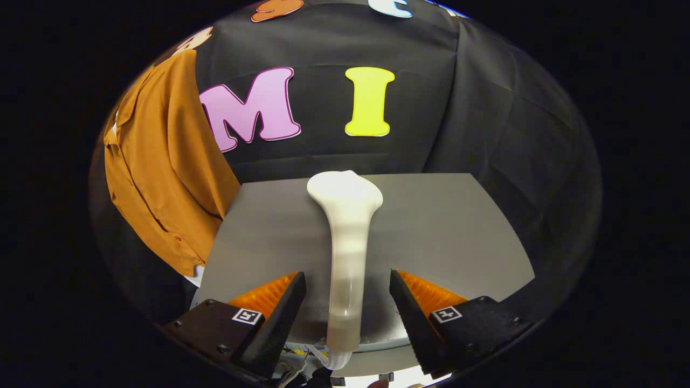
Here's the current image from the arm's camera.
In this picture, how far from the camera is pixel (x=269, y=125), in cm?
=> 52.4 centimeters
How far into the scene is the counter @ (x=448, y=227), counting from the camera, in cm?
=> 24.2 centimeters
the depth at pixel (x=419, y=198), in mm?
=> 291 millimeters
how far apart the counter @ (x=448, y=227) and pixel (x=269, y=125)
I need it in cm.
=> 62.8 centimeters
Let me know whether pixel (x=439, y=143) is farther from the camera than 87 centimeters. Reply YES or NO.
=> NO
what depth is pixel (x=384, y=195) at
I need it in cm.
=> 29.7 centimeters
